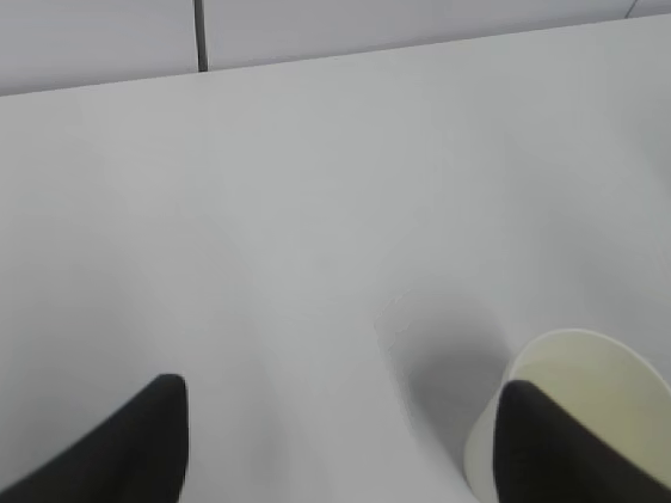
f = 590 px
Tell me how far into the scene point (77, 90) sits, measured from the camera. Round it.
0.40m
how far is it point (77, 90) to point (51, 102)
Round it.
0.02m
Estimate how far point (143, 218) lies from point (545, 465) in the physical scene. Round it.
0.30m
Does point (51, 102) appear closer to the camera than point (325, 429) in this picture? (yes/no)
no
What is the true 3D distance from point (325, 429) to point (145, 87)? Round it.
0.27m
